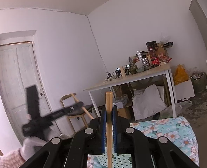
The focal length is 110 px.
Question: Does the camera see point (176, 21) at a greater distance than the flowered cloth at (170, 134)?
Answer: yep

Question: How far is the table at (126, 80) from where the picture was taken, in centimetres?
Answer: 119.3 centimetres

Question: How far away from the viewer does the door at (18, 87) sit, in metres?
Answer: 1.426 metres

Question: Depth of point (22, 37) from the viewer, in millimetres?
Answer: 1530 millimetres

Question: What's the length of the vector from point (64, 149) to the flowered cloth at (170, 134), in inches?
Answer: 18.1 inches

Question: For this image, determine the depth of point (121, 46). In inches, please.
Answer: 96.0 inches

